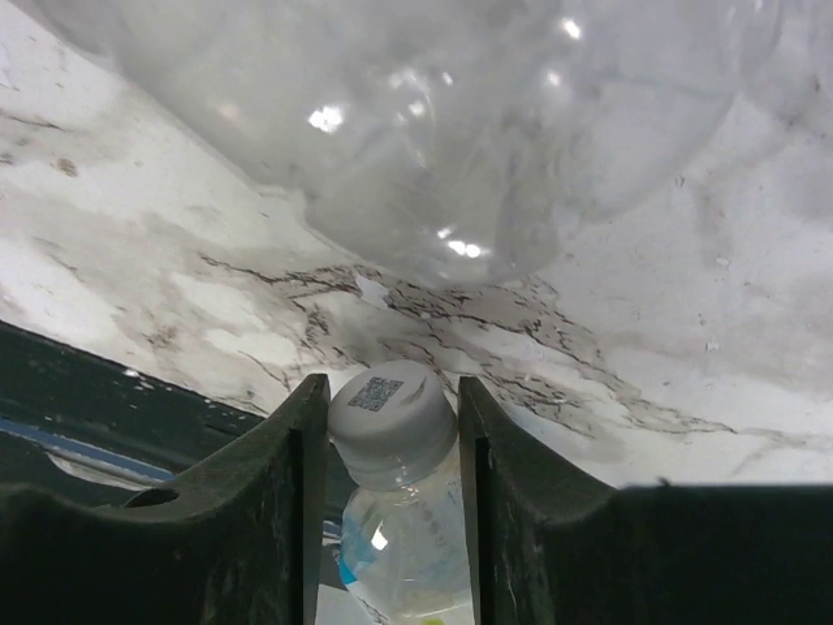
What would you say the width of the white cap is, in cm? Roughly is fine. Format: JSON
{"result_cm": 3}
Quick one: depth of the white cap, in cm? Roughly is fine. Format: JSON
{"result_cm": 13}
